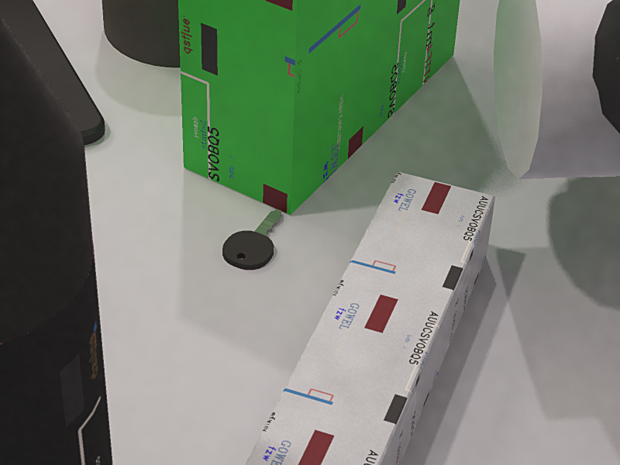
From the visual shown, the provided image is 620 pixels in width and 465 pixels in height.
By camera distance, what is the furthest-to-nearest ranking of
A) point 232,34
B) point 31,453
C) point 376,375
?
point 232,34, point 376,375, point 31,453

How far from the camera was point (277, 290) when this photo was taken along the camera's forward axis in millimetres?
633

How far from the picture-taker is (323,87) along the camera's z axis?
647 millimetres

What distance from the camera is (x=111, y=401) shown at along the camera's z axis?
1.912 feet

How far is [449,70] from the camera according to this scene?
0.76 m

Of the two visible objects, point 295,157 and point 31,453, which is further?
point 295,157

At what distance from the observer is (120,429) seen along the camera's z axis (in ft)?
1.88

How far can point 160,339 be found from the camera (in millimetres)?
609

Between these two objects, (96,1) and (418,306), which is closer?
(418,306)

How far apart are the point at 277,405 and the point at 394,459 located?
49 mm

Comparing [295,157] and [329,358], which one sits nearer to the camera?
[329,358]

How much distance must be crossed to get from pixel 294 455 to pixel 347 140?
213mm

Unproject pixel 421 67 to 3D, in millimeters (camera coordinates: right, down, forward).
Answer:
(55, -82, 736)

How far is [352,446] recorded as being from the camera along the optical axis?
20.59 inches

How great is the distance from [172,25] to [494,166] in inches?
6.91

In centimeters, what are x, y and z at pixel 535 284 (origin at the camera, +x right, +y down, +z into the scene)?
(9.8, 2.3, 64.1)

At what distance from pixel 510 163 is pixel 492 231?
6.4cm

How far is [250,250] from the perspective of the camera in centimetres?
64.7

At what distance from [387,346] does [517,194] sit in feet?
0.51

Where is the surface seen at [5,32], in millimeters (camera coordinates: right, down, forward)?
(-77, -51, 375)

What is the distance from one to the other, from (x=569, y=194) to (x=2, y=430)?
347 mm

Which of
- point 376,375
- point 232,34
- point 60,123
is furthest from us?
point 232,34

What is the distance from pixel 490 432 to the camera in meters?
0.58
